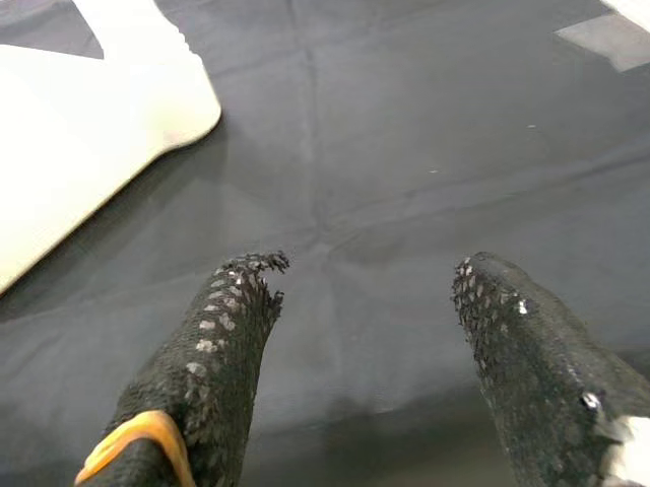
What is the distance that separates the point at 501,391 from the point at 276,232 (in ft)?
0.519

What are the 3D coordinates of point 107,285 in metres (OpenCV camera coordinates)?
(-0.125, 0.027, 0.232)

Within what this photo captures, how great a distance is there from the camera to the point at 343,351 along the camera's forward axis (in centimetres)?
17.5

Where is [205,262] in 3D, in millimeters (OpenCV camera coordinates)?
(-66, 13, 222)

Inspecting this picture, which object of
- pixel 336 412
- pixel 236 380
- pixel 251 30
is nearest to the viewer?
pixel 236 380

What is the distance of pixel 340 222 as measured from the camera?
0.702ft

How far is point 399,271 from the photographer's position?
189mm

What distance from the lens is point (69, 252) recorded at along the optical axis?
0.835 ft

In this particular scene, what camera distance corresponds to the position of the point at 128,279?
0.230 m

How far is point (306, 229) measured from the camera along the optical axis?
0.712 ft

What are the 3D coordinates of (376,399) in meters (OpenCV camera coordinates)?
(0.019, 0.063, 0.162)

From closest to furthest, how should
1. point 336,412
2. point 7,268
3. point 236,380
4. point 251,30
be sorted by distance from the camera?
point 236,380, point 336,412, point 7,268, point 251,30

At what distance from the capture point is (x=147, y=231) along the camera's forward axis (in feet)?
0.810

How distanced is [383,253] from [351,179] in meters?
0.051

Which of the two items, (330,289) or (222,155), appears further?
(222,155)

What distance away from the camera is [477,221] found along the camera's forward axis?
19.3cm

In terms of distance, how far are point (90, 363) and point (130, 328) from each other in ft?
0.081

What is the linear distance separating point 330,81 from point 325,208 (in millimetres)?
109

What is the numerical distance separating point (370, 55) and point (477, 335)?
24.8cm

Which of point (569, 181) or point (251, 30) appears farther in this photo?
point (251, 30)

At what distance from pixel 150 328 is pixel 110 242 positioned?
2.90 inches

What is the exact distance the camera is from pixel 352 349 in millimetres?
174

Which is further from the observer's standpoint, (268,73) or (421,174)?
(268,73)
